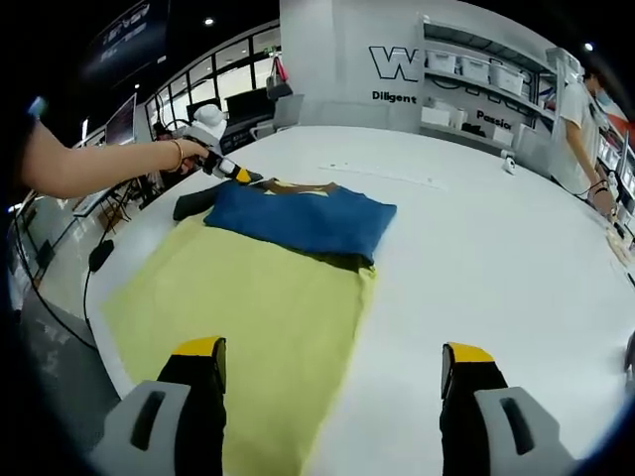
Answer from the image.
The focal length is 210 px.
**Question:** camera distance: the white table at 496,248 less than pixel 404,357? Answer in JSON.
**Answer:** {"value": false}

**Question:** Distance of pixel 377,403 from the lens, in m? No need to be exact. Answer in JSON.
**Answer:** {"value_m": 0.13}

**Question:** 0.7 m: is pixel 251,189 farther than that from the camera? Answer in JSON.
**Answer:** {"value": false}

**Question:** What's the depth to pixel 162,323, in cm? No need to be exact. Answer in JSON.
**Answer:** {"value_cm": 17}

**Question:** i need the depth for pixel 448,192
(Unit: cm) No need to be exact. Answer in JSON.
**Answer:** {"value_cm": 37}

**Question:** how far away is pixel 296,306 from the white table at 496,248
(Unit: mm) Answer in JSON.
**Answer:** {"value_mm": 296}

